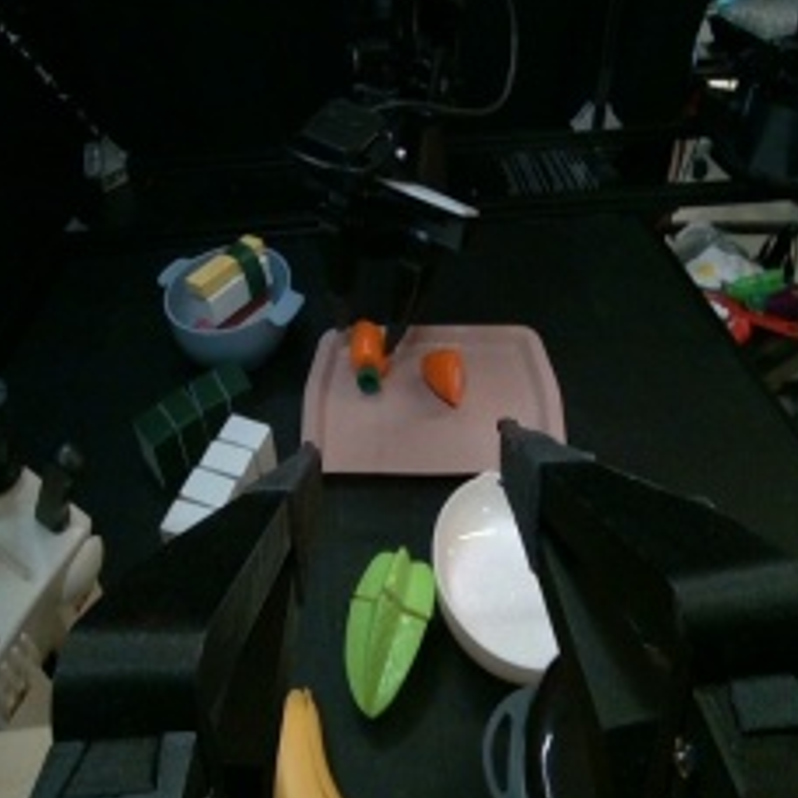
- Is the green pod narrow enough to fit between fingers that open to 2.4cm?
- No
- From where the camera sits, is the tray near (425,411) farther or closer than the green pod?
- Farther
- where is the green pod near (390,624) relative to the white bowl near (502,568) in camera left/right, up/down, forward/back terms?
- 7.4cm left; 1.1cm down; 5.0cm back
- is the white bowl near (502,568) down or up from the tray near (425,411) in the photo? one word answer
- Down
